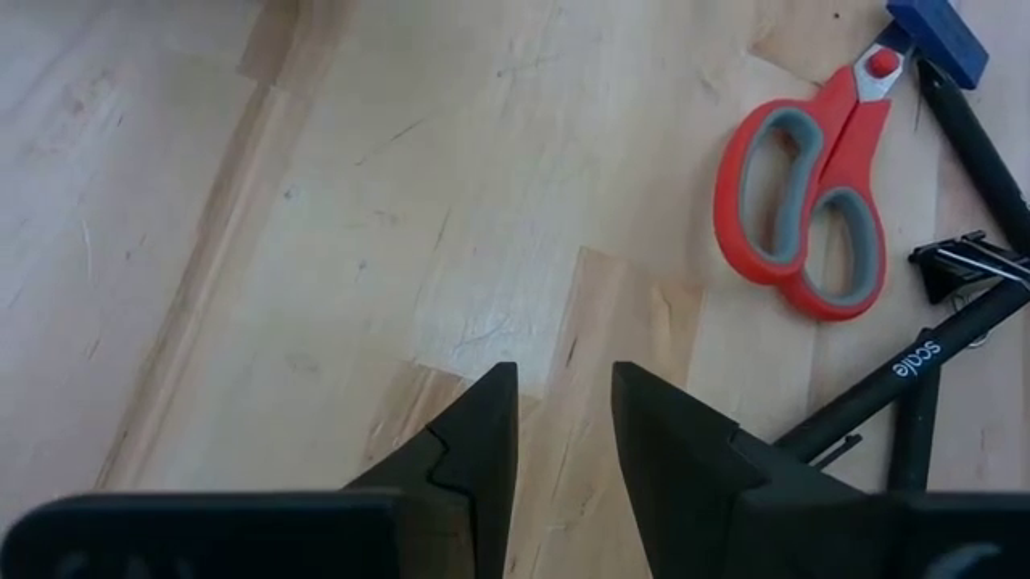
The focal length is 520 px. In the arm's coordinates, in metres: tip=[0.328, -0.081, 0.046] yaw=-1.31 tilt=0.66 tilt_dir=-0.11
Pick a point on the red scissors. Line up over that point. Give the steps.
Red scissors: pixel (831, 123)
Spot straight below the gripper: (516, 398)
Gap right in the image ≈ 0.109 m
Gap up in the image ≈ 0.095 m
Image right, in the arm's axes = (cos(yaw), sin(yaw)) = (cos(-1.31), sin(-1.31)) = (0.258, -0.966)
Image up, in the arm's axes = (-sin(yaw), cos(yaw)) = (0.966, 0.258)
Move = gap right * image right + gap up * image up = 0.109 * (0.258, -0.966) + 0.095 * (0.966, 0.258) = (0.120, -0.081) m
New position = tip + move = (0.328, -0.081) + (0.120, -0.081) = (0.448, -0.162) m
Length of the move = sqrt(0.120^2 + (-0.081)^2) = 0.145 m
Already lined up (within 0.02 m)? 0.145 >= 0.02, so no
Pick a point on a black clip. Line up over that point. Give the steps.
Black clip: pixel (963, 264)
Spot straight below the gripper: (516, 398)
Gap right in the image ≈ 0.155 m
Gap up in the image ≈ 0.047 m
Image right, in the arm's axes = (cos(yaw), sin(yaw)) = (cos(-1.31), sin(-1.31)) = (0.258, -0.966)
Image up, in the arm's axes = (-sin(yaw), cos(yaw)) = (0.966, 0.258)
Move = gap right * image right + gap up * image up = 0.155 * (0.258, -0.966) + 0.047 * (0.966, 0.258) = (0.085, -0.138) m
New position = tip + move = (0.328, -0.081) + (0.085, -0.138) = (0.413, -0.219) m
Length of the move = sqrt(0.085^2 + (-0.138)^2) = 0.162 m
Already lined up (within 0.02 m)? 0.162 >= 0.02, so no
